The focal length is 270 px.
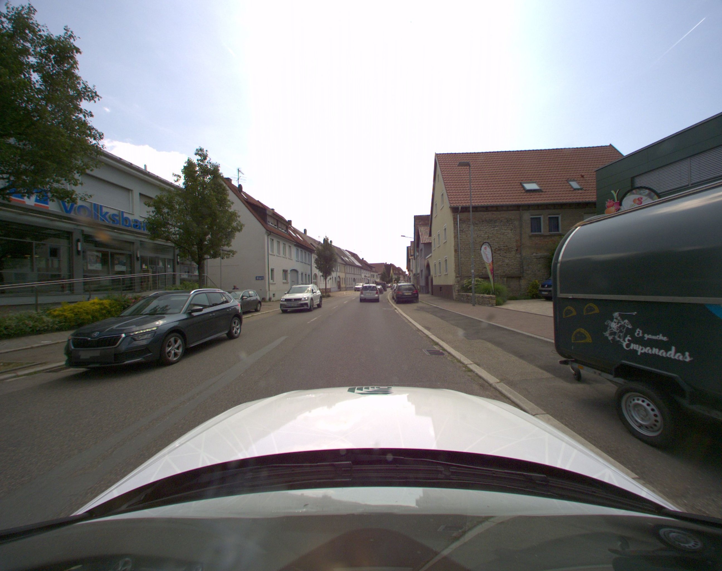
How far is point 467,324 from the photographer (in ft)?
31.1

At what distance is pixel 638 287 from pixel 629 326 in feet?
1.28

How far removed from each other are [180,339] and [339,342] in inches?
141

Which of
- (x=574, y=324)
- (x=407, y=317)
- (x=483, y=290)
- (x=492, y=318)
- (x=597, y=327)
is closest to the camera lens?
(x=597, y=327)

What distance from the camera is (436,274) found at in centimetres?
2667

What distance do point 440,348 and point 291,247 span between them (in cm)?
2880

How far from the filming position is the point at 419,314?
13544mm

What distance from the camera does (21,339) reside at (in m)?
8.31

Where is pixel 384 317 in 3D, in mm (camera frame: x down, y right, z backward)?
(1533, 827, -12370)

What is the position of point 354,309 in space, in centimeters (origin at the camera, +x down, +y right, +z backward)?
(156, -71, -1658)

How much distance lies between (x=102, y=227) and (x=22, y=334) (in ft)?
18.6

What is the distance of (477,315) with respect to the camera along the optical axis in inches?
442

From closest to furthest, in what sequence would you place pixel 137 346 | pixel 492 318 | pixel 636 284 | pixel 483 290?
pixel 636 284 → pixel 137 346 → pixel 492 318 → pixel 483 290

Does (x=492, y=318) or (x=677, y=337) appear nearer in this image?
(x=677, y=337)

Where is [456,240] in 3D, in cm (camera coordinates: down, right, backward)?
(-319, 681, -2032)

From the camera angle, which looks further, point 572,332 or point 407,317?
point 407,317

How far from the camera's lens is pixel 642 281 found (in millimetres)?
2469

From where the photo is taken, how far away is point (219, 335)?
287 inches

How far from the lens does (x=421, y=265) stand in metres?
37.4

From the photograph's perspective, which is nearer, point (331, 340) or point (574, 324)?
point (574, 324)

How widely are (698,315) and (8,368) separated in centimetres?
1079

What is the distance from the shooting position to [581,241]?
130 inches

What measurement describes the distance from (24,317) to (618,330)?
1495 centimetres
